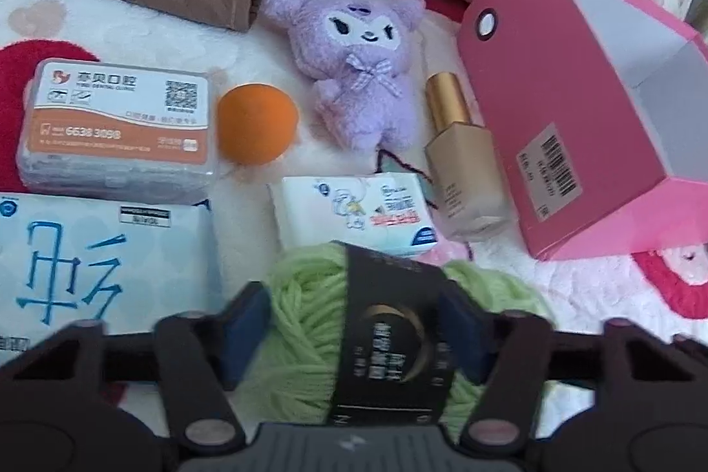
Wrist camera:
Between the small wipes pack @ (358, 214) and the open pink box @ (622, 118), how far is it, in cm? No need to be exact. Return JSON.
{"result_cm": 15}
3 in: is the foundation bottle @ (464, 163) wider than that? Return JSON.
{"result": false}
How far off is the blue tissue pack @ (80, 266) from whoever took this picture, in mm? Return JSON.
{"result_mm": 161}
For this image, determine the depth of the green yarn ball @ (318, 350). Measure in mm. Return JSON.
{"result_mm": 147}
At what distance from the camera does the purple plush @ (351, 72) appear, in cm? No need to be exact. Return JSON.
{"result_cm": 26}
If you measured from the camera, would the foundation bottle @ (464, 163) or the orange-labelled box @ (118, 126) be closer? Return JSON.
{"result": "orange-labelled box"}
